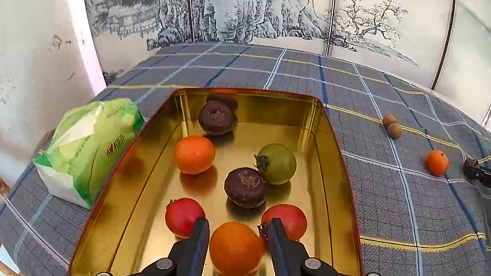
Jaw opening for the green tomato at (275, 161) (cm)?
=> 3.3
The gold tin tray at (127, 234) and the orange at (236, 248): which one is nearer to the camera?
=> orange
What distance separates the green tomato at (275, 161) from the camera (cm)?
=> 17.6
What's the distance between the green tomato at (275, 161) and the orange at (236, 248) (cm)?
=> 8.5
